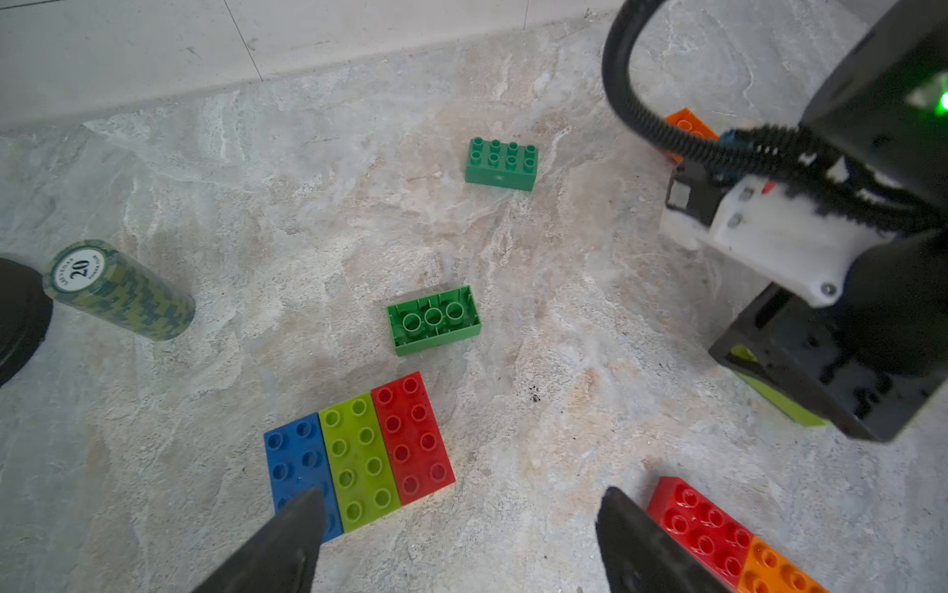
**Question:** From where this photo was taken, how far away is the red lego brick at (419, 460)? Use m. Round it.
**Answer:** 0.18 meters.

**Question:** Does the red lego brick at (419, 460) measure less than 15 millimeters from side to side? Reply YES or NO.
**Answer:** NO.

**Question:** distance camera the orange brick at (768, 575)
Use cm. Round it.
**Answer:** 19 centimeters.

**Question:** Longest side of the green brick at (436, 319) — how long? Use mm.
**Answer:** 62 millimeters.

